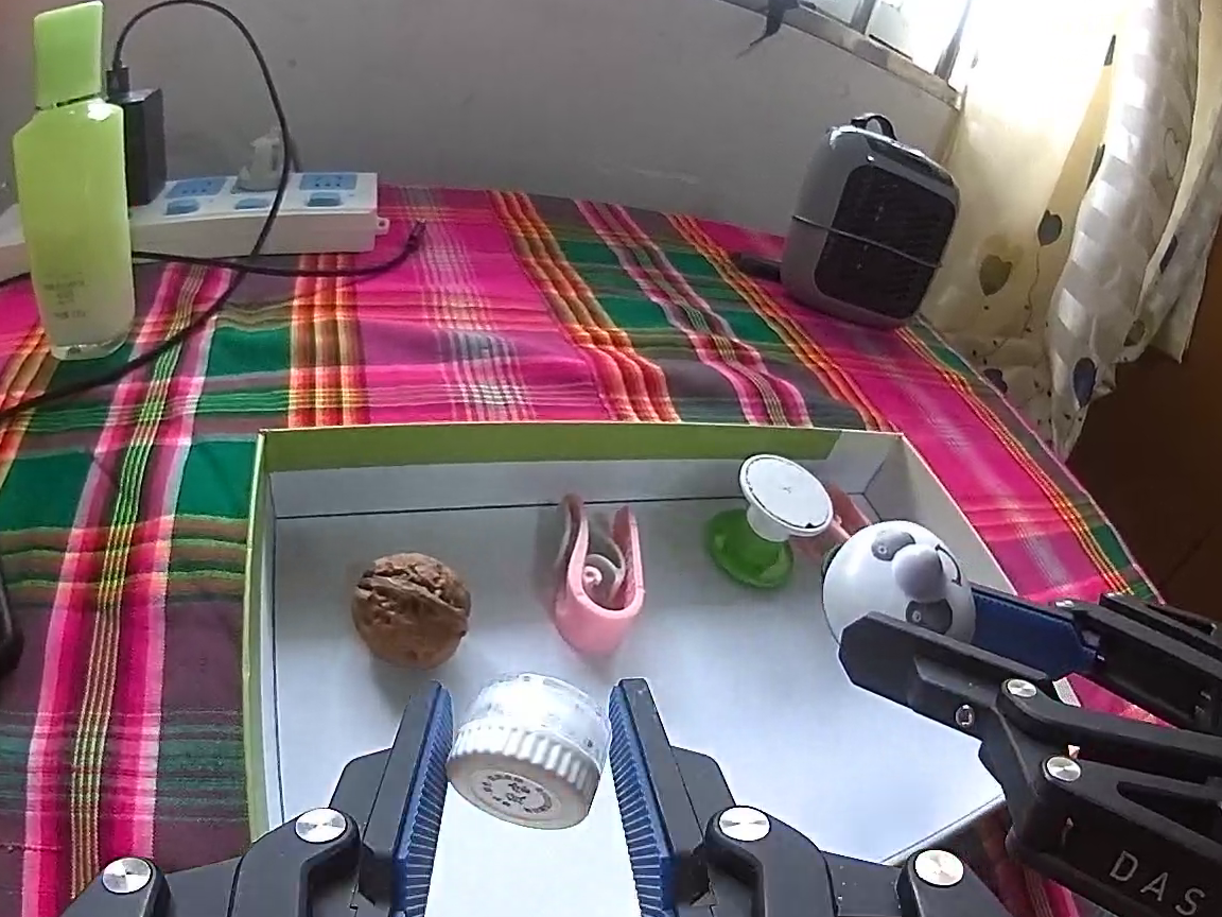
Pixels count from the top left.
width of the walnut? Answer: Best guess: 2.9 centimetres.
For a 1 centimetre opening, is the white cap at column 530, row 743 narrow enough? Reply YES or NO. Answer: NO
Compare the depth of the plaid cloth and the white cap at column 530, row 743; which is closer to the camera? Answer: The white cap is nearer the lens.
